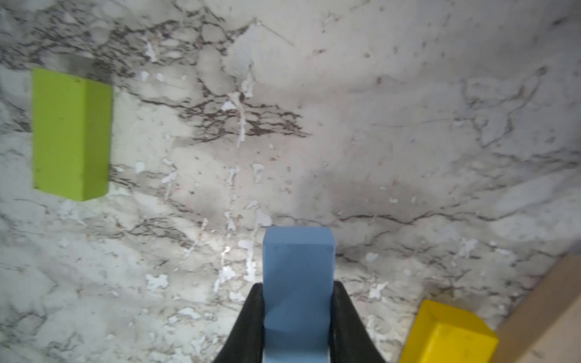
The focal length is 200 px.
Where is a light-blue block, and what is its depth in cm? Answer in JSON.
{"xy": [297, 248], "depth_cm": 7.6}
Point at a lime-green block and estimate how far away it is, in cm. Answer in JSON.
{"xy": [71, 101], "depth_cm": 9.9}
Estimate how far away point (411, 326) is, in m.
0.116
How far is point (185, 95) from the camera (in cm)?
10.8
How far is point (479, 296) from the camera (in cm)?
11.0
